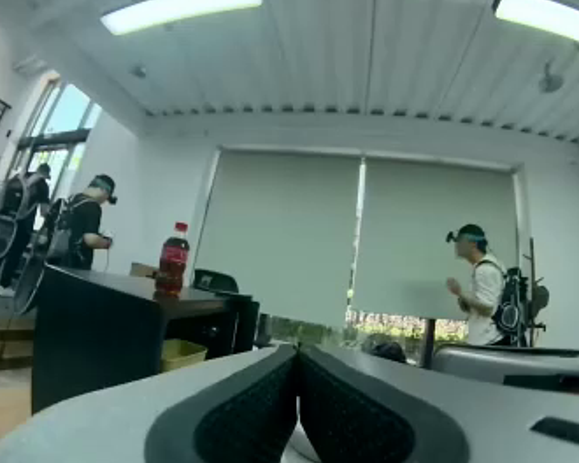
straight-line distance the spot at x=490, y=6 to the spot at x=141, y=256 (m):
3.79
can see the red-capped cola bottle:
yes
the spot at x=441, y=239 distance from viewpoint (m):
2.50
